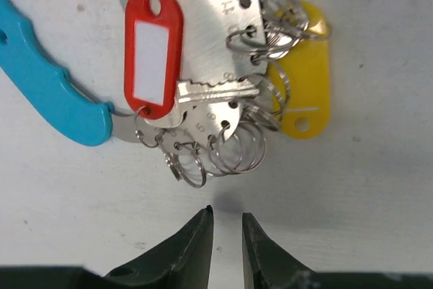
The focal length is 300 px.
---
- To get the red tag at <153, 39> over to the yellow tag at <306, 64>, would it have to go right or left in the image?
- right
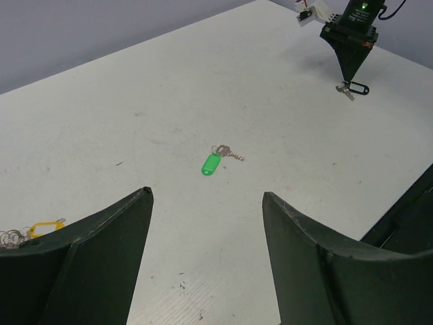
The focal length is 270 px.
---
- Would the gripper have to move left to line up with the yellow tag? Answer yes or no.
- yes
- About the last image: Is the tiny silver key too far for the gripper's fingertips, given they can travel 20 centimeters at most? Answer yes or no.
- yes
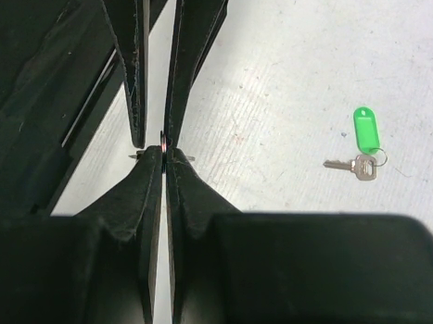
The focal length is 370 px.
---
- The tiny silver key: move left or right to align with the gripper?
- left
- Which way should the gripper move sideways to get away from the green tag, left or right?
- left
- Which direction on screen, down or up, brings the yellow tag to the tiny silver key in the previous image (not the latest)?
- up
